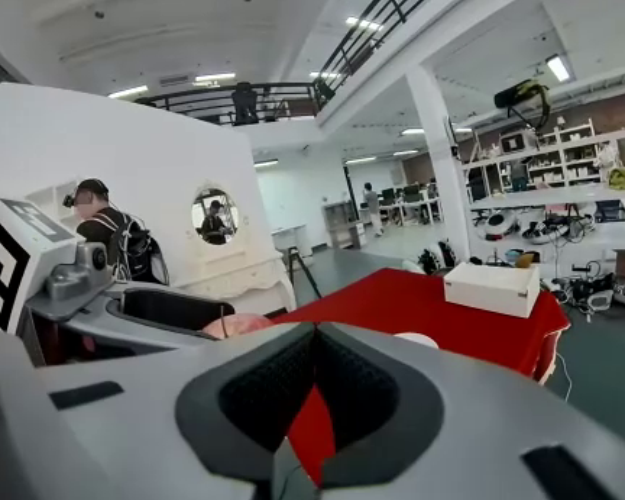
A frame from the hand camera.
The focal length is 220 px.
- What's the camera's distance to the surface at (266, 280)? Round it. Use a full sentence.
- The surface at (266, 280) appears at a camera distance of 1.9 metres.
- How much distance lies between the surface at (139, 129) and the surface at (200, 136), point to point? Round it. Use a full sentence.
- The real-world distance between the surface at (139, 129) and the surface at (200, 136) is approximately 0.6 metres.
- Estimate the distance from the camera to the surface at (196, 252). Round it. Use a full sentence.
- The distance from the camera to the surface at (196, 252) is 2.0 metres.
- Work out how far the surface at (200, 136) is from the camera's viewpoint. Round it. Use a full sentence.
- The depth of the surface at (200, 136) is 1.9 metres.
